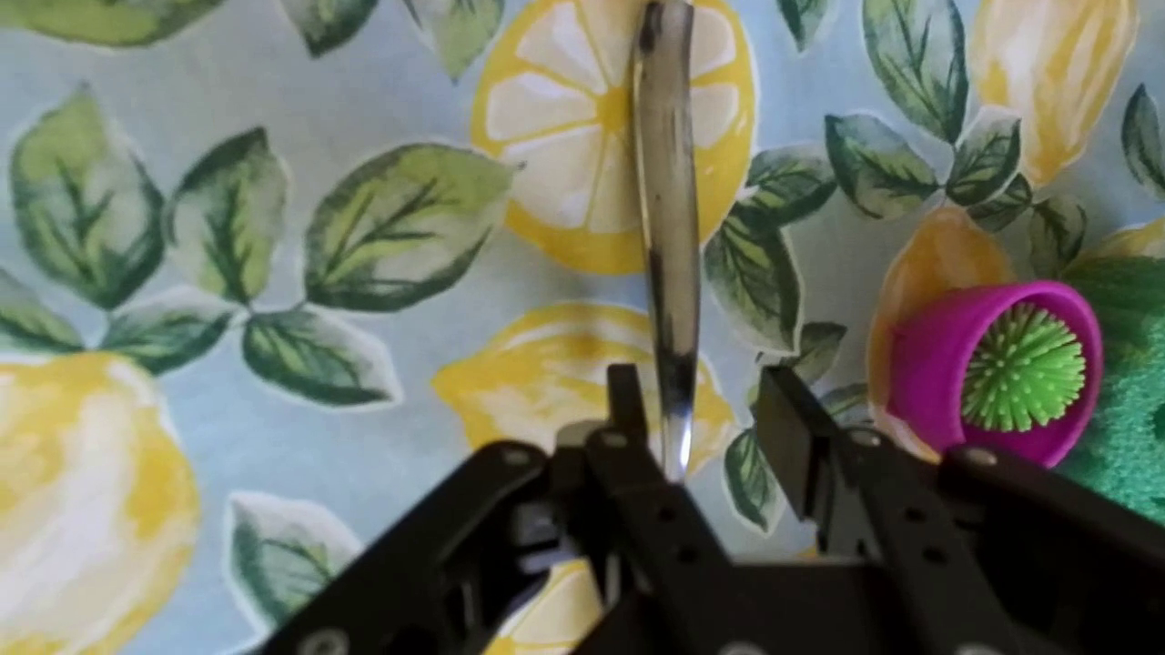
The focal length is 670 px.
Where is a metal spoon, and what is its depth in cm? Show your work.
Pixel: (673, 228)
Endpoints: (643, 242), (698, 240)
Size in pixels = √((698 − 643)² + (242 − 240)²) = 55 px
Actual size ≈ 1.4 cm
Distance = focal length × actual size ÷ size in pixels = 670 × 1.4 ÷ 55 = 17.1 cm
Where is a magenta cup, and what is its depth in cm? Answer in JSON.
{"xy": [924, 373], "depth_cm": 19.1}
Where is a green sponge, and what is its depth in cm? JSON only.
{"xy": [1129, 392], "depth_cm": 19.8}
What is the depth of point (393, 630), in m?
0.08
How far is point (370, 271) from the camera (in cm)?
15.5
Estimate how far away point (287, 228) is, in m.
0.15
